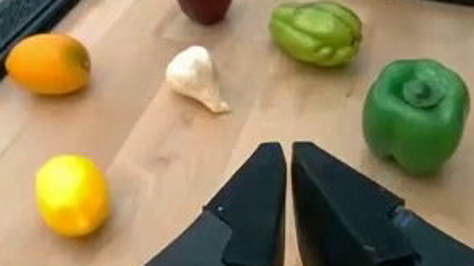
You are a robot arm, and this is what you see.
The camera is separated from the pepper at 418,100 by 38.4 centimetres.
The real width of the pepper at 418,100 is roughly 7.5 centimetres.
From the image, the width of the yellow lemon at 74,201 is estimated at 5.0 centimetres.
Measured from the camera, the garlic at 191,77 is 47.3 centimetres away.
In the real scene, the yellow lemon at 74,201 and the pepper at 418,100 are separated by 25.9 centimetres, point to point.
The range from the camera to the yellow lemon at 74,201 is 36.2 centimetres.
